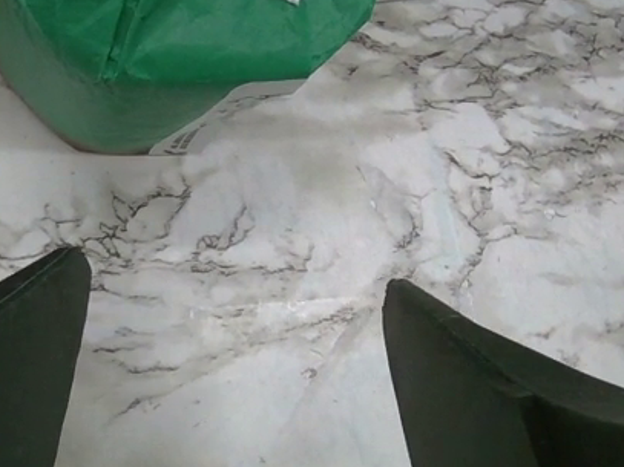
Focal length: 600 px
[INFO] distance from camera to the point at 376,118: 28.2 cm
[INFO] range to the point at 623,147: 34.5 cm
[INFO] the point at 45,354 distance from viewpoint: 12.1 cm
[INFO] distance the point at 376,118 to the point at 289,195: 6.3 cm
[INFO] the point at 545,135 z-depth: 32.3 cm
